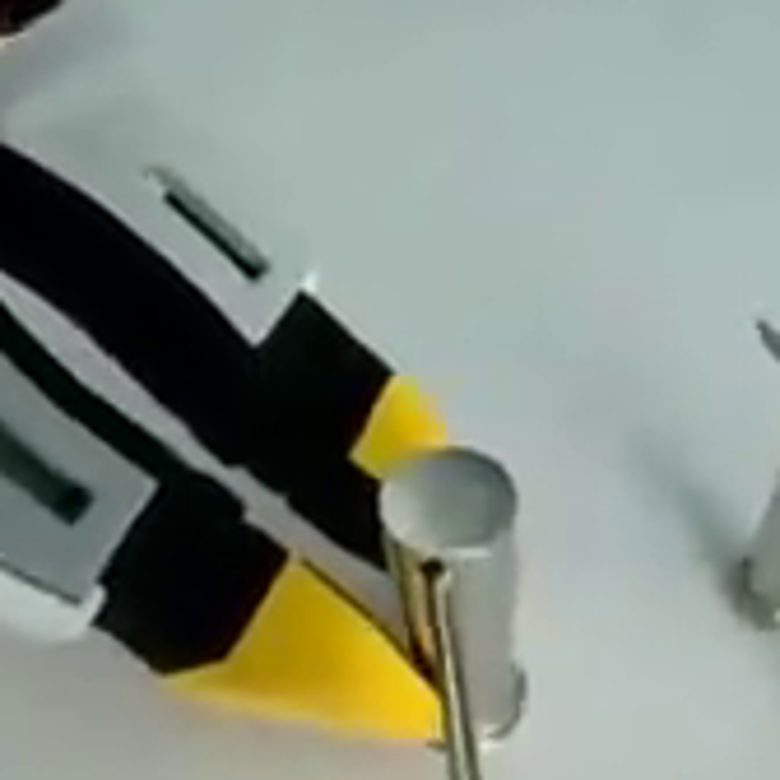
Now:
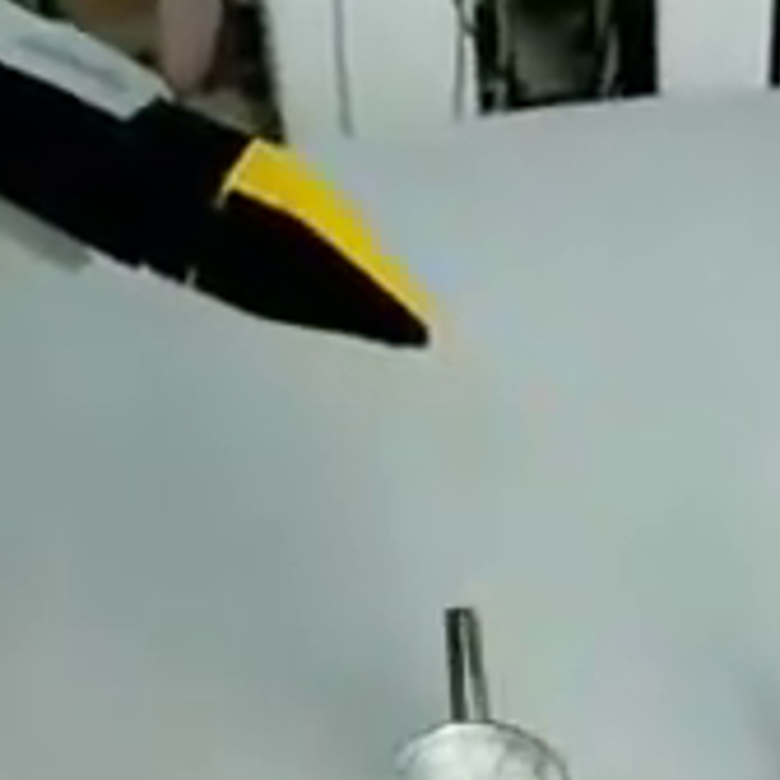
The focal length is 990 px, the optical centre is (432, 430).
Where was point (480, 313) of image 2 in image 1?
[336, 118]
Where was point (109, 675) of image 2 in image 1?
hidden
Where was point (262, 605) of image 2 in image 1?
hidden
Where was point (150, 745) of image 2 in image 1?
hidden
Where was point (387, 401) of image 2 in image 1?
[281, 207]
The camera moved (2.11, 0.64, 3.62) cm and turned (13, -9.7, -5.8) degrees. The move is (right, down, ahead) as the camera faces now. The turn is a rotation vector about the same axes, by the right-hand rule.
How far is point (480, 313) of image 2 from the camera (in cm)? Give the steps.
In image 1: (336, 118)
Lens distortion: too large to triangulate
Estimated depth ≈ 31.7 cm
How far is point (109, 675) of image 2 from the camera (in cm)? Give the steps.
In image 1: hidden, so can't triangulate
Estimated depth ≈ 19.7 cm
